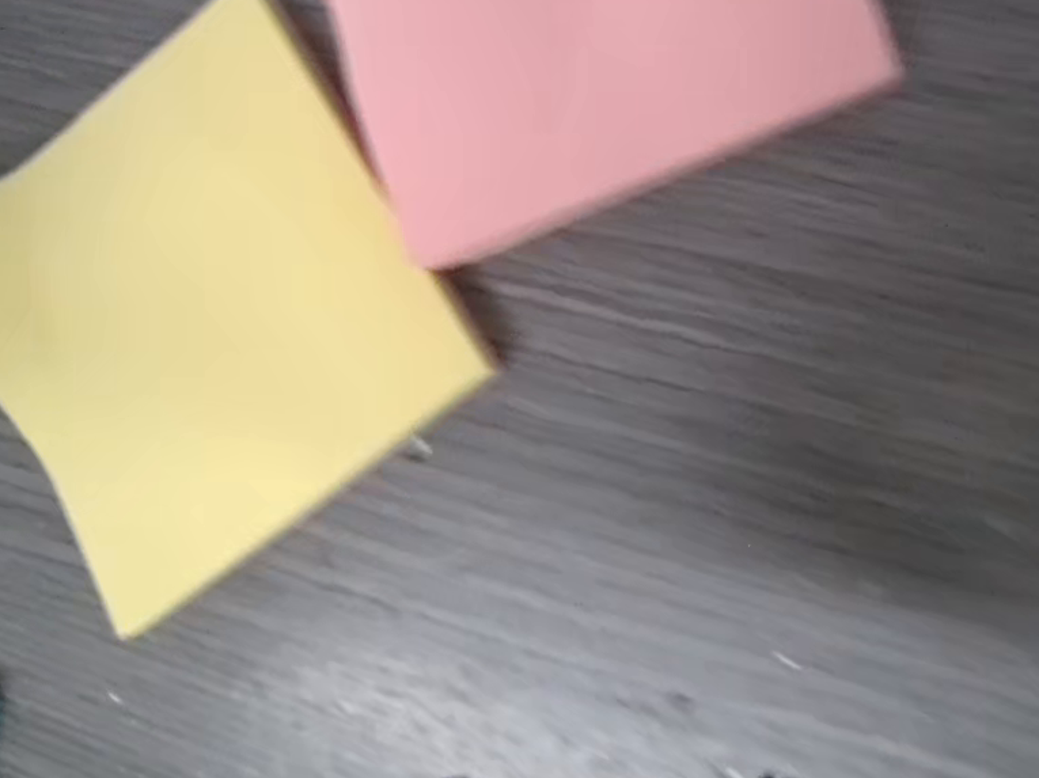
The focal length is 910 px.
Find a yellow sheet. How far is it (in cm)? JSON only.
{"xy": [197, 322], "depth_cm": 14.9}
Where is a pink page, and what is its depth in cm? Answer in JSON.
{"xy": [605, 6], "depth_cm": 13.1}
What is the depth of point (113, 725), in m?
0.168
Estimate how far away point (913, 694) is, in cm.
13.8
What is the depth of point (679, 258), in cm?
14.3
